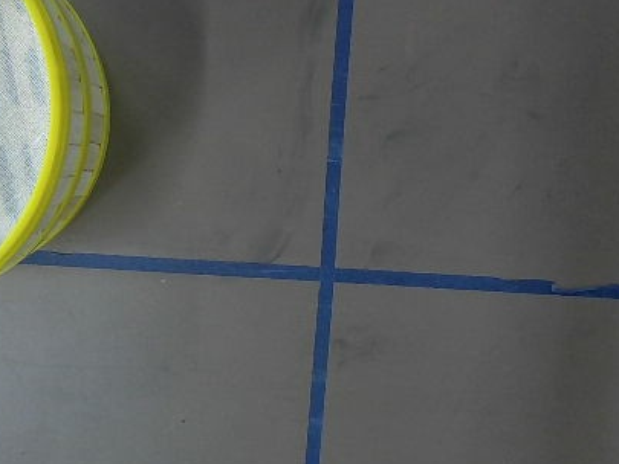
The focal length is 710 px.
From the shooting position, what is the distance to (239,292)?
476 mm

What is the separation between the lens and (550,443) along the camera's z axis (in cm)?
49.7

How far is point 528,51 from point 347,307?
20.5 centimetres

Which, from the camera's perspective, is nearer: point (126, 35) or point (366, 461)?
point (126, 35)

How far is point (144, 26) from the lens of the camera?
1.505 ft

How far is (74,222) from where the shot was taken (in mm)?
465

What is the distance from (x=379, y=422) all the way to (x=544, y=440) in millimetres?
115

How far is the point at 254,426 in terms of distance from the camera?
48.3 centimetres

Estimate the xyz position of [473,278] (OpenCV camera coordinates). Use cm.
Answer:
(11.0, 3.2, 48.5)

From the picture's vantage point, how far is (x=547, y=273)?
19.23 inches

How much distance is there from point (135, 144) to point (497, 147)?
0.240m

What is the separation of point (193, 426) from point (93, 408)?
0.070 meters

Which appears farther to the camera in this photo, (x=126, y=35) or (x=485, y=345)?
(x=485, y=345)

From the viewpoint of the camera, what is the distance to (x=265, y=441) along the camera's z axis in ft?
1.589

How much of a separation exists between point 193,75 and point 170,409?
0.227 m

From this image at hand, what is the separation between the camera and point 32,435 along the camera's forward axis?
474 millimetres

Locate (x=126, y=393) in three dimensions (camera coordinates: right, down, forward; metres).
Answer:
(-0.126, 0.111, 0.476)

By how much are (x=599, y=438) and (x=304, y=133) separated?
293 millimetres

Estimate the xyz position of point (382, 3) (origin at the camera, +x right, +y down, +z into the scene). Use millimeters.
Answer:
(47, -147, 468)

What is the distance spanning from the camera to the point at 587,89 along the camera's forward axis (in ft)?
1.578
